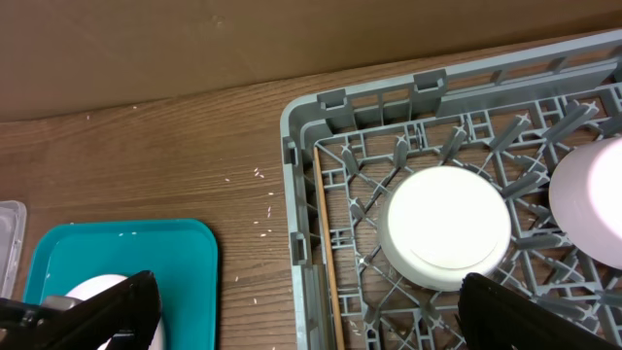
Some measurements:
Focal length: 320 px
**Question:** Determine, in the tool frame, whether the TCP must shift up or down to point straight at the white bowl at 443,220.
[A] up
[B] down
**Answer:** B

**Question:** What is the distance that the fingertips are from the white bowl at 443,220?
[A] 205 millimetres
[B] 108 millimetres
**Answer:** A

